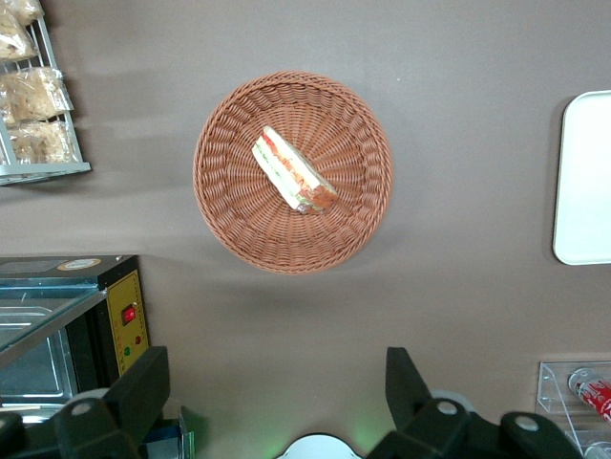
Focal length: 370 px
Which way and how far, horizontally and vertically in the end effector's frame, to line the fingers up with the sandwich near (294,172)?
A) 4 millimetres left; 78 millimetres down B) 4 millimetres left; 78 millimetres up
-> B
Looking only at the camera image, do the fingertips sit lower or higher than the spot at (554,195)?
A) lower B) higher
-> A
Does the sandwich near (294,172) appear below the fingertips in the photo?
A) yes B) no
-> B
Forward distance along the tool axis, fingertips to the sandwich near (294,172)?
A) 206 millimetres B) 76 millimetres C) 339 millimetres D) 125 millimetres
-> C
